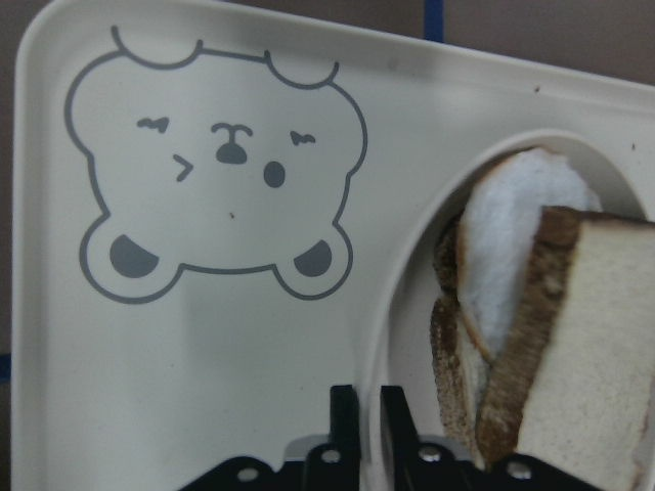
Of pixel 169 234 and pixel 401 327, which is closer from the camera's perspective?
pixel 169 234

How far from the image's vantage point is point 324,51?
19.8cm

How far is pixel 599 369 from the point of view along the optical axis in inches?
6.95

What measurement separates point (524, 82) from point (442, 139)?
5.3cm

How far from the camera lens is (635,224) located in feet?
0.551

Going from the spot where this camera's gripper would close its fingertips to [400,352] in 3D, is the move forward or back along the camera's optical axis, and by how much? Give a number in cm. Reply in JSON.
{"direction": "forward", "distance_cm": 4.6}

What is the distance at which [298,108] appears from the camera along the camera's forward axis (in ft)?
0.646

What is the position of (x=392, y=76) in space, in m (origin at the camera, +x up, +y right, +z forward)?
(0.076, 0.027, 0.209)

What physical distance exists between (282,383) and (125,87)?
13.2 centimetres

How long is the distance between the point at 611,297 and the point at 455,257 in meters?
0.057

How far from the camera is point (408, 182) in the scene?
217 mm

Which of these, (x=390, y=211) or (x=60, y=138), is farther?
(x=390, y=211)

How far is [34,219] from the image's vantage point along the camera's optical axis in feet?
0.548

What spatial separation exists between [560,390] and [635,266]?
53 millimetres

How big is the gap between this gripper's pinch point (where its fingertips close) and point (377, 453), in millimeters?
17

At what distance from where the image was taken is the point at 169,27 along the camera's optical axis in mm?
180

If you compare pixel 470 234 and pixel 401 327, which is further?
pixel 401 327

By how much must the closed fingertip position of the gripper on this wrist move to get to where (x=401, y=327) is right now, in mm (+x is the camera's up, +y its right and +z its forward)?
(22, 19, 46)

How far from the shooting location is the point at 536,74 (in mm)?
230

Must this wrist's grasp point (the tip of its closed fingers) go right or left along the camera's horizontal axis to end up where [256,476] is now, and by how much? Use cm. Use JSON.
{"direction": "left", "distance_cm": 2.9}

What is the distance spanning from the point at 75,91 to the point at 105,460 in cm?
13.7

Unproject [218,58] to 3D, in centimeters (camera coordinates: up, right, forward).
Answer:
(7.4, -4.4, 18.6)

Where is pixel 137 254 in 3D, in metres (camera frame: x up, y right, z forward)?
(-0.003, -0.073, 0.180)

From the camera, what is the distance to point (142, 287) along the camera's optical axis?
0.180 metres

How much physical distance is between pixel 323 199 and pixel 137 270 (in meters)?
0.079
